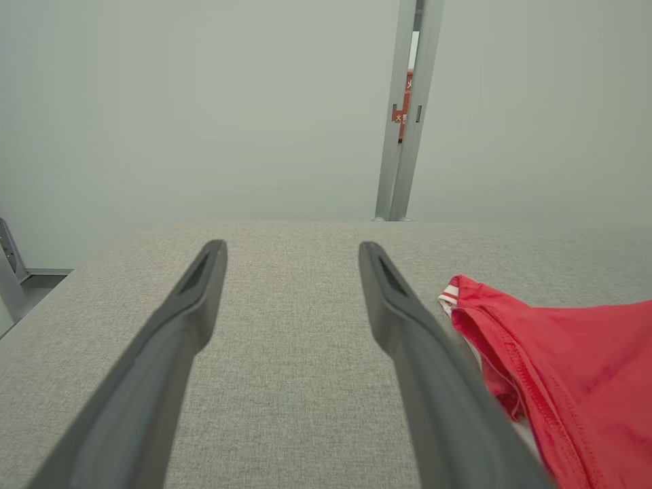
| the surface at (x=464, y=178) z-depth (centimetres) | 81 |
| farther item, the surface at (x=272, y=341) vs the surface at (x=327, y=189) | surface at (x=327, y=189) |
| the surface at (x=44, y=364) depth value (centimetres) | 25 |
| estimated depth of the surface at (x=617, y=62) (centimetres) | 71 |
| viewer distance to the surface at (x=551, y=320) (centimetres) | 28 |
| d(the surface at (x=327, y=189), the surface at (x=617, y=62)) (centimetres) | 65 |
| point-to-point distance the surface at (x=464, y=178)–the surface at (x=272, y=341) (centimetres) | 69 |
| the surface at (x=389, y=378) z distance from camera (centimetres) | 26 |
